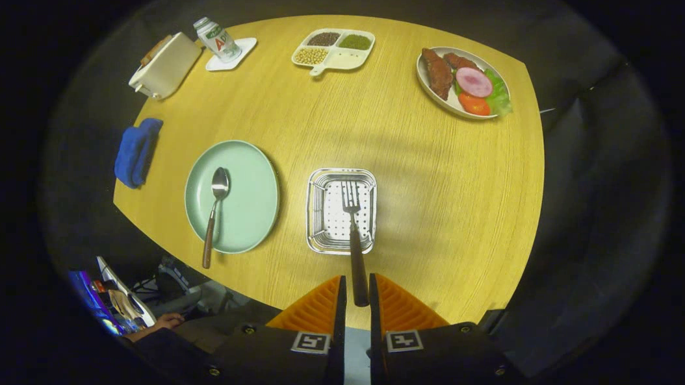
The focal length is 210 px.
Report the depth value at the spot at <241, 269>.
[a] 24.7 inches [b] 13.1 inches [c] 46.4 inches
b
Can you tell if the spoon @ <215, 210> is closer to the camera than the spot at <319, 339>?
[a] Yes [b] No
b
does the spot at <213, 74> sit closer to the lens than the pale green plate @ <255, 196> does
[a] No [b] Yes
a
